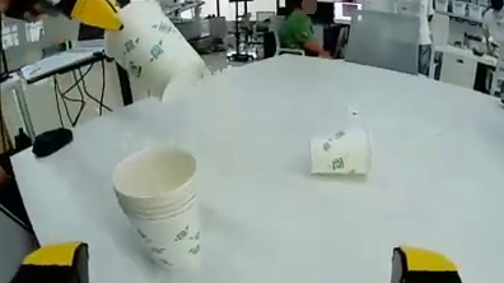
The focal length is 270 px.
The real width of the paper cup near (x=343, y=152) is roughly 5.7 centimetres.
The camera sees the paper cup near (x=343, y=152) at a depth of 33.3 centimetres.
